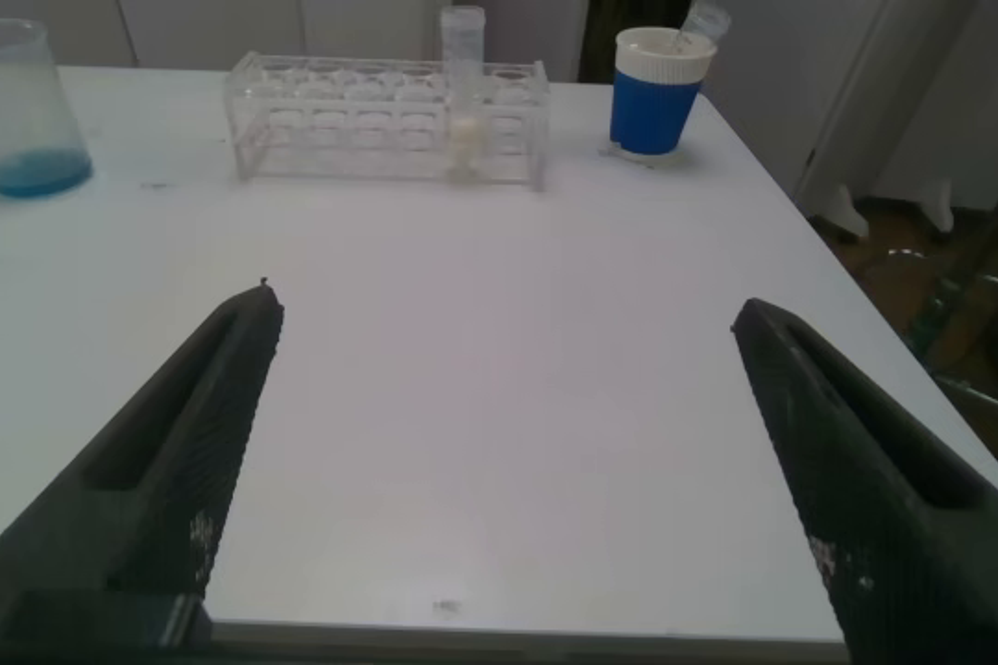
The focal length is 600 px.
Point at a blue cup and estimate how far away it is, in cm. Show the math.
Location: (660, 67)
Edge pixels: (615, 90), (696, 97)
Span in the image = sqrt((696 - 615)^2 + (97 - 90)^2) = 81 px
Real span ≈ 6.4 cm
Distance from the camera = focal length * real span / span in the image = 600 * 6.4 / 81 = 47.4 cm
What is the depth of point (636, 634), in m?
0.21
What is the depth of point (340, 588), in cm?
22.7
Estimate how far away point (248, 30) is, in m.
1.28
